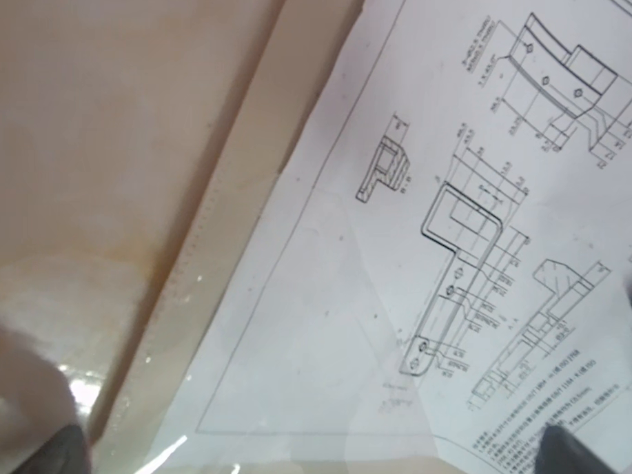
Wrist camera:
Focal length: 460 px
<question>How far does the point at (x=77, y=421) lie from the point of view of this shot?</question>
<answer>The depth is 103 millimeters.</answer>
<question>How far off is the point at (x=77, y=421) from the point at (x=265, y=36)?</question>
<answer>That's roughly 87 millimeters.</answer>
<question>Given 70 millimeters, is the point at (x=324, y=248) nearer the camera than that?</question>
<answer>no</answer>
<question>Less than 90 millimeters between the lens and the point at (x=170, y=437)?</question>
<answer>no</answer>
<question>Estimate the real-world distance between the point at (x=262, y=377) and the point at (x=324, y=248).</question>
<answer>Somewhere around 37 millimeters.</answer>
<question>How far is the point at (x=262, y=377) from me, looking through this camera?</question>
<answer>131 millimeters, roughly.</answer>
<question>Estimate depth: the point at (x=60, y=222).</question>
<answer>Depth: 85 millimeters.</answer>
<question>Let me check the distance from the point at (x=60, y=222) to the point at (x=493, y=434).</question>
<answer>Roughly 198 millimeters in a straight line.</answer>
